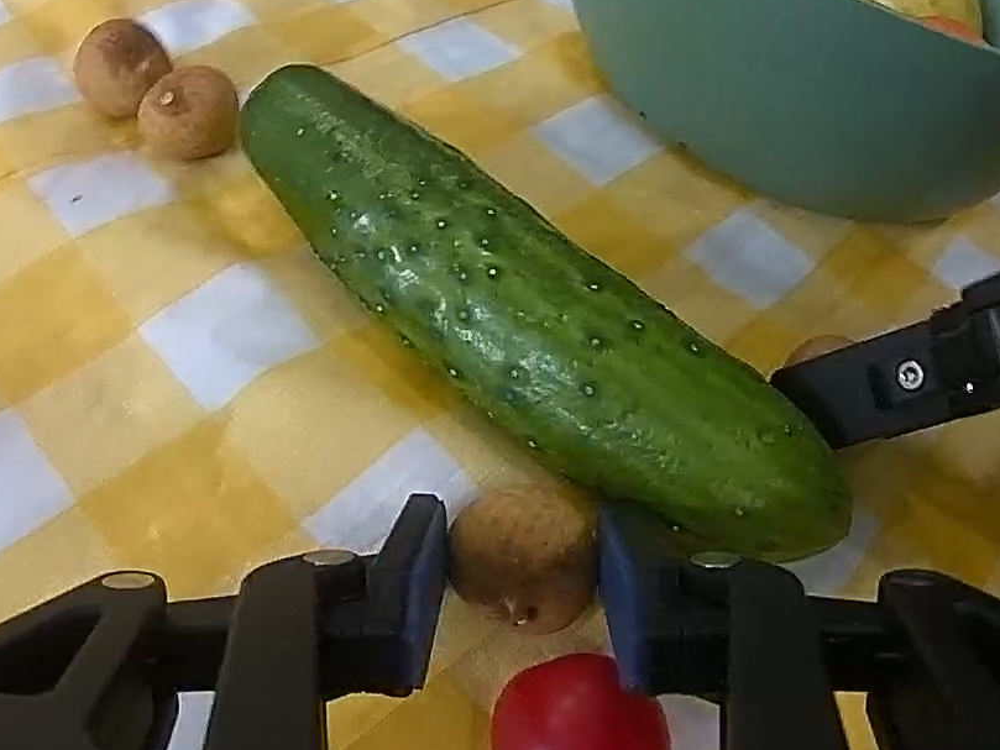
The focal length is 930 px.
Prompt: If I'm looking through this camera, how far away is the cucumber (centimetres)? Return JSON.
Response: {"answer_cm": 16.7}

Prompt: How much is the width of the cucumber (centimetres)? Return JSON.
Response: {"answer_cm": 3.7}

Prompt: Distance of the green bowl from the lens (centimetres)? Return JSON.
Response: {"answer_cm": 21.2}

